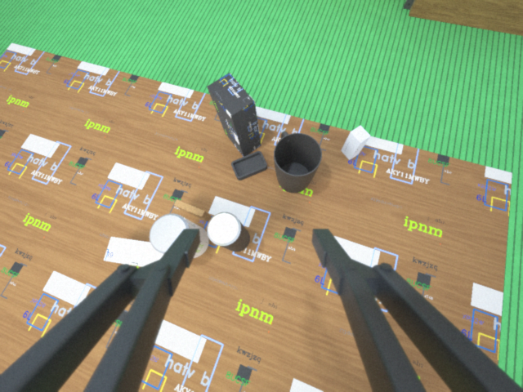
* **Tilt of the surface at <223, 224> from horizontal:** 0°
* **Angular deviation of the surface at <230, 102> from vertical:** 90°
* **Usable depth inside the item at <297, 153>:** 0.11 m
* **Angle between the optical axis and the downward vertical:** 18°
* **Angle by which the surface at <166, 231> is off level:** 0°
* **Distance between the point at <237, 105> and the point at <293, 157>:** 0.17 m
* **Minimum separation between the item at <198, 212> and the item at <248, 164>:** 0.10 m
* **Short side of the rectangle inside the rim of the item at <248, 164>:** 0.04 m
